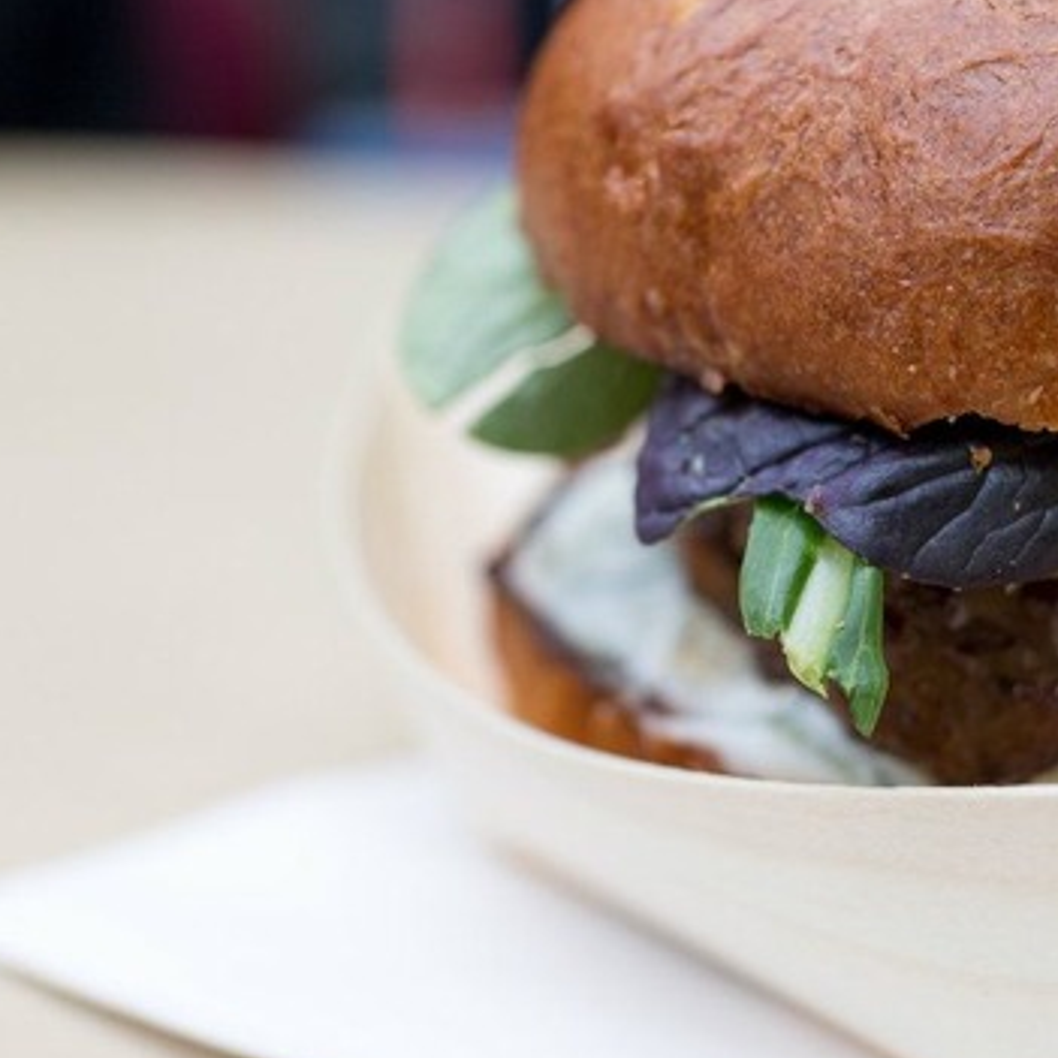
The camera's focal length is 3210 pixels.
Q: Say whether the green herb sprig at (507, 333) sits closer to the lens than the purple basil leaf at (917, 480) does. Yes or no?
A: No.
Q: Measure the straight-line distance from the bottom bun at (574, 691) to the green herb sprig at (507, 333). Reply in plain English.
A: My estimate is 3.6 cm.
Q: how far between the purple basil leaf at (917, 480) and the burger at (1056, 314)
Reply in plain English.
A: Around 1.8 cm, point to point.
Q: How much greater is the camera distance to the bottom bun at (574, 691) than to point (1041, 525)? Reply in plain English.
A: By about 4.3 cm.
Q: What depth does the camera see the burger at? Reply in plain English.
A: Its depth is about 26.4 cm.
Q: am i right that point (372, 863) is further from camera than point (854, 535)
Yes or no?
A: Yes.
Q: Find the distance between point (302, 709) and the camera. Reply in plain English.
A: About 37.6 cm from the camera.
